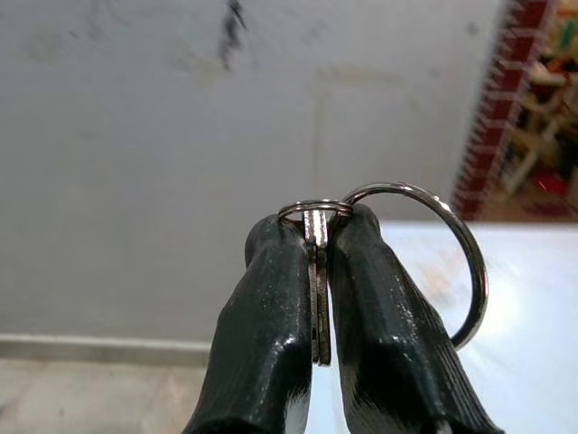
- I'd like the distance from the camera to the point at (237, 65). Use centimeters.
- 67.3 cm.
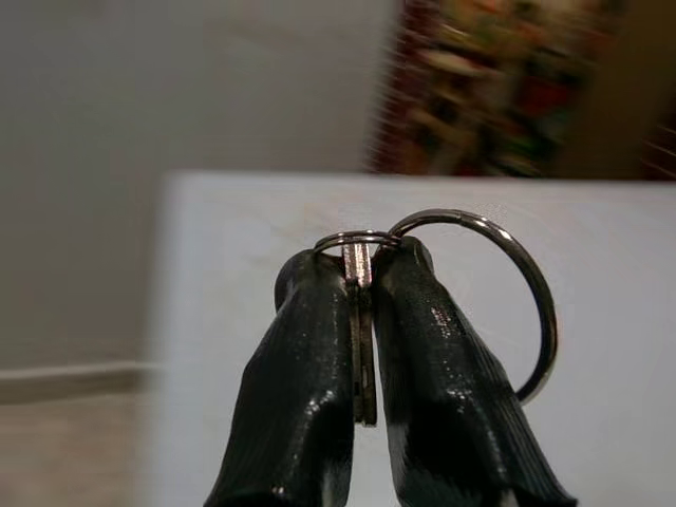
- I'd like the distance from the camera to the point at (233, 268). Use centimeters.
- 27.9 cm.
